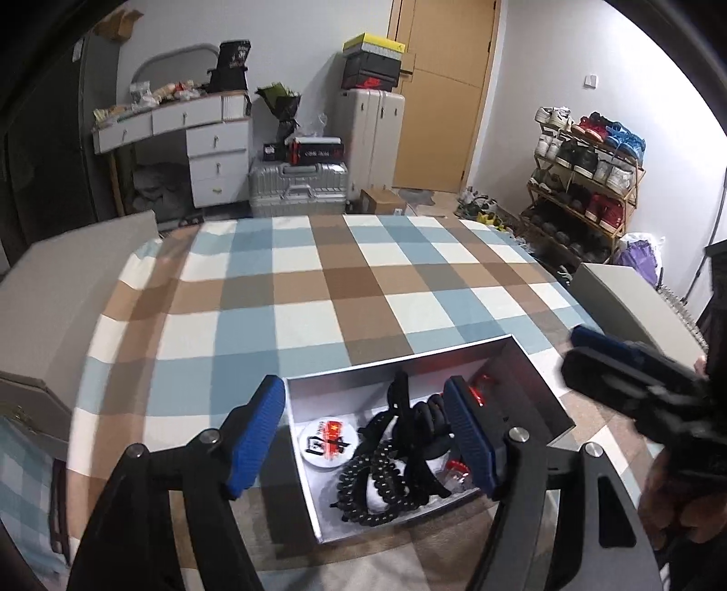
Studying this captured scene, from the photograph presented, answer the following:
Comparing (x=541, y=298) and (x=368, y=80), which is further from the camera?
(x=368, y=80)

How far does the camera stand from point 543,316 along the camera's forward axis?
340mm

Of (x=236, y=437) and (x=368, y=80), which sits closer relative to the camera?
(x=236, y=437)

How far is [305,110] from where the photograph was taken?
4.806ft

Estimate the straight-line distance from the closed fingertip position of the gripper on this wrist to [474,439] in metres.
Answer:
0.064

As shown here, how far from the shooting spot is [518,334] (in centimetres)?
30.5

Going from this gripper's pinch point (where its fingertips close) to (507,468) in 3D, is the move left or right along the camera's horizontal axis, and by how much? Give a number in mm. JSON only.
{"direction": "right", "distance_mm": 41}

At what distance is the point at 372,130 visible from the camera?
1.260 m

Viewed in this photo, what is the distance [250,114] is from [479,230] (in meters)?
1.435

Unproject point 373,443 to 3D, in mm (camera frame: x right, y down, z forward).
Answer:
(6, 90, 176)

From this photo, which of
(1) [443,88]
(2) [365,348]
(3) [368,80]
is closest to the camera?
(2) [365,348]

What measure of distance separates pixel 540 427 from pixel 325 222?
430 millimetres

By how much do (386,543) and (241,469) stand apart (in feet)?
0.449

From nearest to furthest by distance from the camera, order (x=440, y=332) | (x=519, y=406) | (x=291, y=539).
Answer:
(x=291, y=539) → (x=519, y=406) → (x=440, y=332)

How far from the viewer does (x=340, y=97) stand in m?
1.343

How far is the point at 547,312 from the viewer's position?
35.0cm

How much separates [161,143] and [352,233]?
1785 millimetres

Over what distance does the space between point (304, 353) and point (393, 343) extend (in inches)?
3.44

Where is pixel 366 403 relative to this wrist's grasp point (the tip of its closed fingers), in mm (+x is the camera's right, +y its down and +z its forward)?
(2, 34, 70)

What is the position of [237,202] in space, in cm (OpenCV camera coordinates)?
(-70.3, -60.6, 136.2)

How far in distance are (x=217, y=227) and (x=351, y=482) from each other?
43.1 cm

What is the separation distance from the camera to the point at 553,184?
1184 millimetres

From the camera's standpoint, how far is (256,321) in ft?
0.891

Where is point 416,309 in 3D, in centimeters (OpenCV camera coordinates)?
(6.0, -0.2, 31.7)

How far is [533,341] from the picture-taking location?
0.981ft

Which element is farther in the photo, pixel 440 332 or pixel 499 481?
pixel 440 332

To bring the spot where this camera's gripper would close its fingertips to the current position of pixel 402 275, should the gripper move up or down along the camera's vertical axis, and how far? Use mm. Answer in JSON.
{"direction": "up", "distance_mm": 82}
